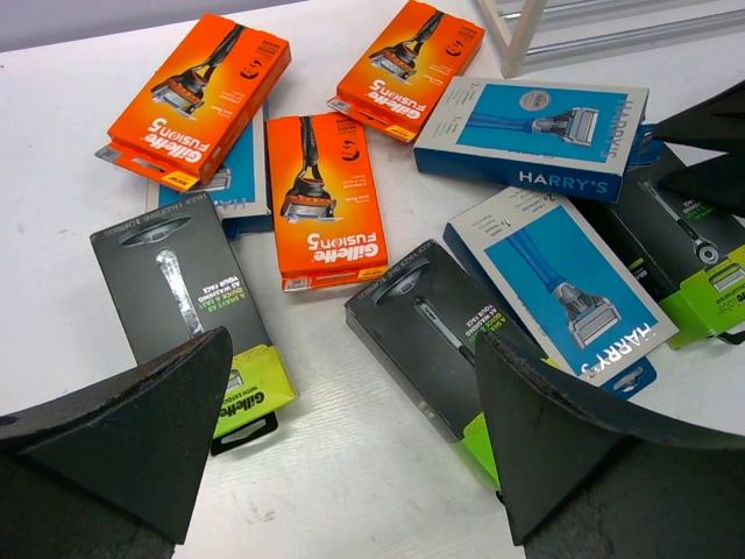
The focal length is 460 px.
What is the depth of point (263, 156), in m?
0.444
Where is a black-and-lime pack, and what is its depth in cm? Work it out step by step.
Position in the image: (681, 245)
Edge pixels: (640, 282), (736, 219)
Size in the image = sqrt((736 - 640)**2 + (282 - 219)**2) = 115 px
Physical size ~ 10.3 cm
Distance from the camera = focal length * physical size / size in the image = 460 * 10.3 / 115 = 41.2 cm
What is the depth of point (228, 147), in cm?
43.9
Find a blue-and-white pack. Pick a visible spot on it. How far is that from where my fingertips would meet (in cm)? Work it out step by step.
Where the fingertips would meet: pixel (354, 337), depth ~ 14.9 cm
Blue-and-white pack: pixel (560, 139), depth ~ 40.2 cm
Ahead = object depth - fingertip depth = 40.2 - 14.9 = 25.3 cm
Right of the fingertips ~ 17.3 cm
Down from the fingertips ~ -14.5 cm
Straight-line distance = sqrt(ahead**2 + right**2 + down**2) = sqrt(25.3**2 + 17.3**2 + (-14.5)**2) = 33.9 cm
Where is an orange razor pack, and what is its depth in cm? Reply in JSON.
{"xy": [394, 86], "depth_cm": 48.2}
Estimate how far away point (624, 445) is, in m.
0.063
